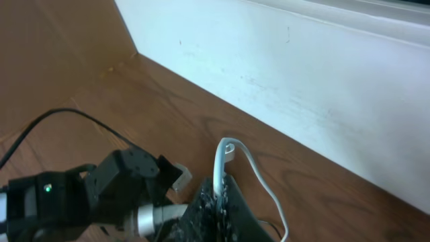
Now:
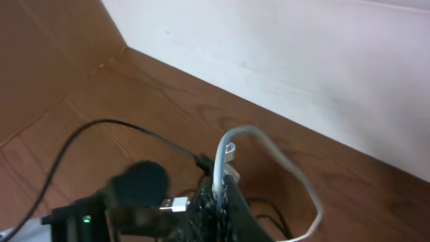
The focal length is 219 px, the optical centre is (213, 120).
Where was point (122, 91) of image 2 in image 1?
[129, 96]
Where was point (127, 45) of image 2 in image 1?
[138, 51]
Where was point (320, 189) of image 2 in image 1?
[320, 212]
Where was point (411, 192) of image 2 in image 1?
[412, 224]
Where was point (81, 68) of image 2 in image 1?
[91, 69]
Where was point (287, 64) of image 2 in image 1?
[295, 85]
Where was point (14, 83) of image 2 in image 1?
[24, 78]
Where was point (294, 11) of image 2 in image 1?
[307, 35]
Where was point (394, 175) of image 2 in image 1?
[395, 205]
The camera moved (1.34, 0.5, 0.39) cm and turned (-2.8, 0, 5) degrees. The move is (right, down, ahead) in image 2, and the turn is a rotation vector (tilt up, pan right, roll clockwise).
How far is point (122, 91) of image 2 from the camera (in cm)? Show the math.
Same point in image 1: (129, 96)
Lens distortion: small
With the camera's turn undone = (129, 96) rotated by (2.8, 0, -5) degrees = (126, 93)
Shift in x = 126 − 122 = 4 px, too small to triangulate
Depth by eye ≈ 83.5 cm
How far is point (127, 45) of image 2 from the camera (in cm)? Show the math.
Same point in image 1: (138, 51)
Lens distortion: small
With the camera's turn undone = (138, 51) rotated by (2.8, 0, -5) degrees = (131, 46)
Shift in x = 131 − 127 = 4 px, too small to triangulate
Depth by eye ≈ 98.9 cm
